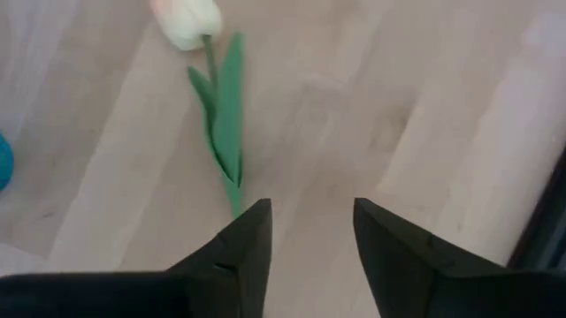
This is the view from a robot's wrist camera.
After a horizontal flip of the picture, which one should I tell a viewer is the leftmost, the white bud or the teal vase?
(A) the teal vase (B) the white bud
(B)
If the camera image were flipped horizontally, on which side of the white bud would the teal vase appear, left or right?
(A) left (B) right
(B)
